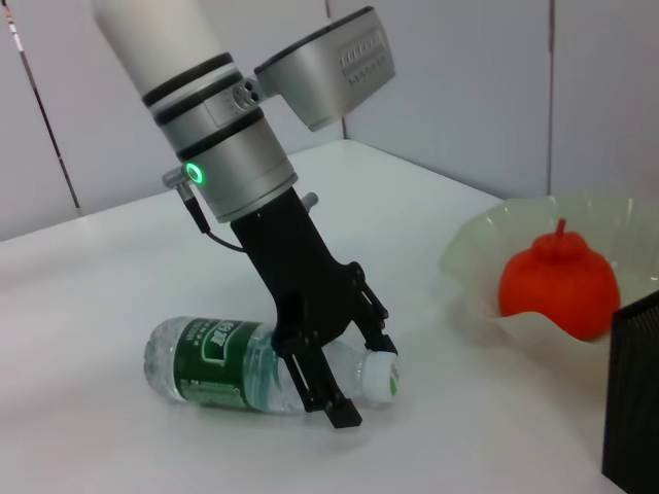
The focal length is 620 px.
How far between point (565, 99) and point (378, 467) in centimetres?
39.0

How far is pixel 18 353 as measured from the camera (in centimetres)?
55.8

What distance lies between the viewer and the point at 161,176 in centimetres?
88.5

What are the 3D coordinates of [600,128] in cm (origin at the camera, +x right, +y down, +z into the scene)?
(23.7, -10.8, 56.5)

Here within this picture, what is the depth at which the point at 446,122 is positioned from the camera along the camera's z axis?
755 millimetres

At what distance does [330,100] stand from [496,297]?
0.245 m

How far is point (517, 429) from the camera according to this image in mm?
398

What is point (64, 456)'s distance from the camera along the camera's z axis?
1.423 feet

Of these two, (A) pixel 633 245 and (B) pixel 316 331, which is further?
(A) pixel 633 245

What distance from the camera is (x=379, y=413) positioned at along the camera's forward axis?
428 millimetres

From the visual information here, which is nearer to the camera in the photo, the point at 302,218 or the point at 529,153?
the point at 302,218

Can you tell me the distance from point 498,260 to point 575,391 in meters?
0.142

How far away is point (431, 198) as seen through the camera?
73.7 centimetres

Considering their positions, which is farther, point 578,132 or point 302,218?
point 578,132

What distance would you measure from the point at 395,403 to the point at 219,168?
0.206 m

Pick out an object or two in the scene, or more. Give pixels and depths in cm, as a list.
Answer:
- white cap [378, 376]: 40.5 cm

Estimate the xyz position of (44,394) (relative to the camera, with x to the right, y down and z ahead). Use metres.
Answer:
(-0.231, 0.116, 0.498)

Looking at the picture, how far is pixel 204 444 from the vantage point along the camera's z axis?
425mm
